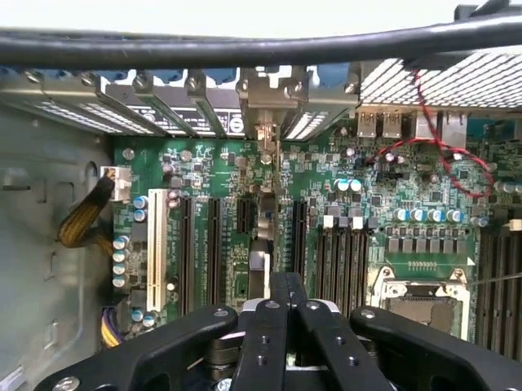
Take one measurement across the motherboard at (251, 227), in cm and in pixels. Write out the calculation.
Real span ≈ 27.6 cm
Edge pixels: (114, 227), (483, 229)
Apparent span = √((483 - 114)² + (229 - 227)²) = 369 px
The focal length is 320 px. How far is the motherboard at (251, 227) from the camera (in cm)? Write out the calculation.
Depth = focal length · real span / apparent span = 320 · 27.6 / 369 = 23.9 cm
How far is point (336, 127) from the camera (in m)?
0.232
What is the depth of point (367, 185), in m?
0.238
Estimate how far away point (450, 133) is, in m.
0.208
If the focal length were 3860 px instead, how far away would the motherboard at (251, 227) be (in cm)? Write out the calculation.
Depth = focal length · real span / apparent span = 3860 · 27.6 / 369 = 288.7 cm
